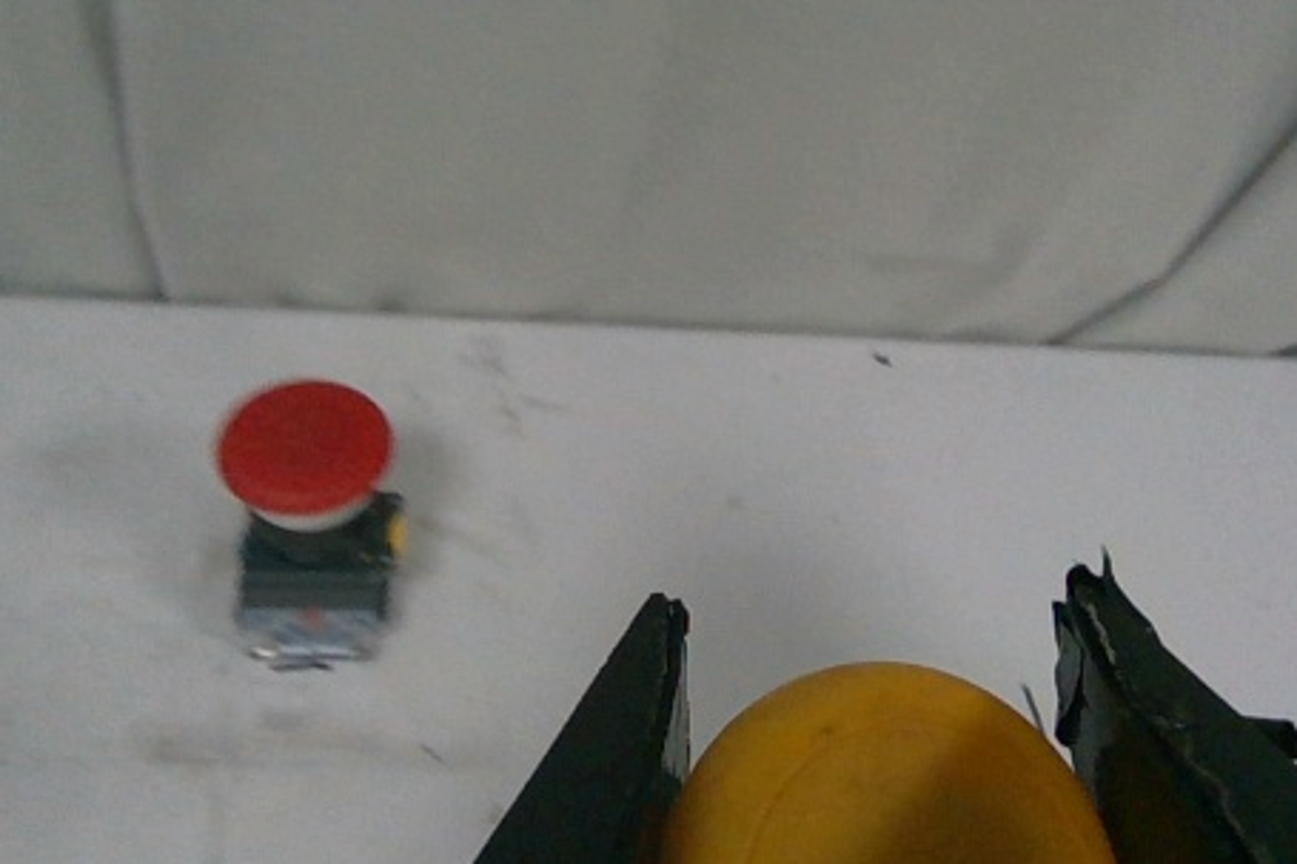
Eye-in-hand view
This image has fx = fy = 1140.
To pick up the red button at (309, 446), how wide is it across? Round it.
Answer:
4 cm
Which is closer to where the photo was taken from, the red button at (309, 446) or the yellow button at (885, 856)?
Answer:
The yellow button
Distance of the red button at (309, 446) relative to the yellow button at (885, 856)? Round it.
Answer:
21 cm
